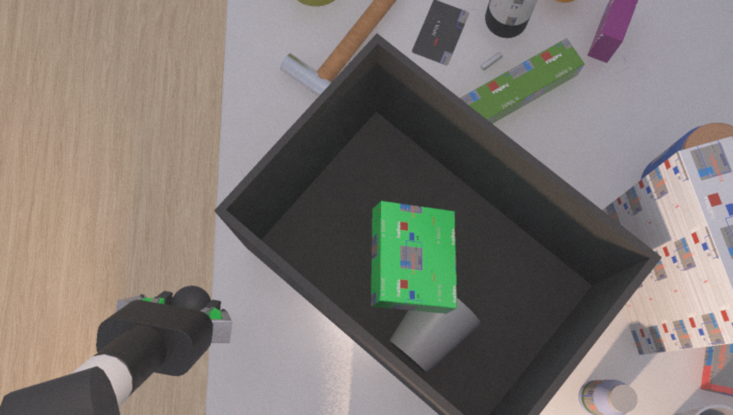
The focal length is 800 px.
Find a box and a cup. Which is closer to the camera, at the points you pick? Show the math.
Box: at (688, 246), depth: about 78.2 cm
Cup: at (432, 335), depth: about 93.1 cm
Comparison: 78.2 < 93.1
Closer to the camera: box
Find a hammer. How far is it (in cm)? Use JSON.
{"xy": [339, 53], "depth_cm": 106.8}
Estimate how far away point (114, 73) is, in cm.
173.7
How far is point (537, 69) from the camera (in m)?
1.04
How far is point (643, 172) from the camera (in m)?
1.05
